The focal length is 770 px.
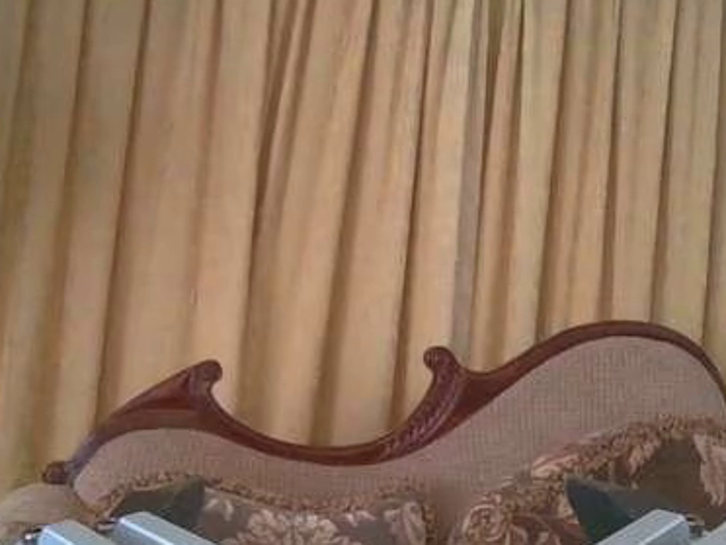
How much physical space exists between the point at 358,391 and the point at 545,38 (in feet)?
4.247

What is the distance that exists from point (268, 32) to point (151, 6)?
0.355 m

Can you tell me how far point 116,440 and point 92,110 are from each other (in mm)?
1051

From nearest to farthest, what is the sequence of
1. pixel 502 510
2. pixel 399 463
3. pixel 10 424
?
pixel 502 510, pixel 399 463, pixel 10 424

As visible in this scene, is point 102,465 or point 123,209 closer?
point 102,465

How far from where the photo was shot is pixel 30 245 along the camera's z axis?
222.8 centimetres

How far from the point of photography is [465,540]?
1.600m

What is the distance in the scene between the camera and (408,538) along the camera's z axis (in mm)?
1614

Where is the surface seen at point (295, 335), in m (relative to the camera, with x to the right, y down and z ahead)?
(-0.208, 0.195, 2.369)

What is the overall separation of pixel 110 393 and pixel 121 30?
108.1cm

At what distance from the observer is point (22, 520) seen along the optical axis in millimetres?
1376

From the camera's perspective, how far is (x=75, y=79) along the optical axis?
2.272m

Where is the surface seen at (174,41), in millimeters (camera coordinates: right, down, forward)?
(-567, -691, 2341)

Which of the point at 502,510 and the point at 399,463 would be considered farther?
the point at 399,463

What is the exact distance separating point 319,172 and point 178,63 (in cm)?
53.3

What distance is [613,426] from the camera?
1.768 meters

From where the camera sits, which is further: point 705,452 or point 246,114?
point 246,114

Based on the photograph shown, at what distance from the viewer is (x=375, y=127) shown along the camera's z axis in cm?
244.4

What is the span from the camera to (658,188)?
2.628m

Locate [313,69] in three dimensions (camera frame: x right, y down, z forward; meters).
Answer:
(-0.155, -0.627, 2.422)

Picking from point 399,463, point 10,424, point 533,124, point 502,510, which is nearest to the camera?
point 502,510

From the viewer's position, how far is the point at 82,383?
223.6cm

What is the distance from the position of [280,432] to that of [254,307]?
392mm
